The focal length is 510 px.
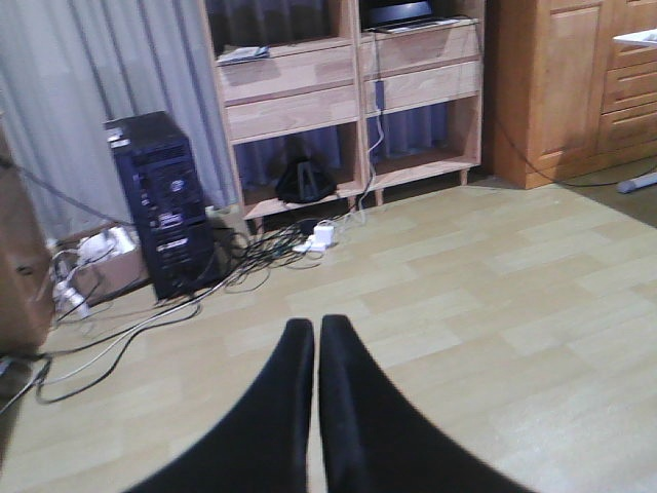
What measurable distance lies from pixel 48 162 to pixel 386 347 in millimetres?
1688

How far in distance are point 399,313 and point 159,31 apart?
1.568 metres

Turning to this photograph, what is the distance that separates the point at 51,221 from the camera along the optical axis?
2.352 metres

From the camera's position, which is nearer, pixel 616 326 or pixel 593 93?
pixel 616 326

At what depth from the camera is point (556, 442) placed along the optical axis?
117.2 cm

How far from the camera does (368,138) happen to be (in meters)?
2.247

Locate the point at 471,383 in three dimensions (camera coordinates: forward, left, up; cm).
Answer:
(136.3, -41.6, -42.0)

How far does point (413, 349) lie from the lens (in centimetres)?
150.5

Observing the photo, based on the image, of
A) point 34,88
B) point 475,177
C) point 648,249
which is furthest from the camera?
point 475,177

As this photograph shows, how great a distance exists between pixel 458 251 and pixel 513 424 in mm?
842

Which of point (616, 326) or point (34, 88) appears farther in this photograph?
point (34, 88)

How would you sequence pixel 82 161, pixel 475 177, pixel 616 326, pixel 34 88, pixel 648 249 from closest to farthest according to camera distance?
pixel 616 326 < pixel 648 249 < pixel 34 88 < pixel 82 161 < pixel 475 177

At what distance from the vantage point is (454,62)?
87.23 inches

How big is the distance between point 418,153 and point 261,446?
8.789 ft

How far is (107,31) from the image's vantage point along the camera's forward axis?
2149 mm

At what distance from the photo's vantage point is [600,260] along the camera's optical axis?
1803 millimetres

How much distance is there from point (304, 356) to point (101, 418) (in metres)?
1.527

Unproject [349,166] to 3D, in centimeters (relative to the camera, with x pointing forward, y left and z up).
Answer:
(247.1, -16.6, 28.7)

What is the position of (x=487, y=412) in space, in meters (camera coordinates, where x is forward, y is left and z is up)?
(1.274, -0.426, -0.463)

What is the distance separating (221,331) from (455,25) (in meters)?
1.560

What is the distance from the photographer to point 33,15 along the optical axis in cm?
204.9

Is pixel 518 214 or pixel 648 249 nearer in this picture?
pixel 648 249

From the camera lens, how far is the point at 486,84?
245.6 centimetres
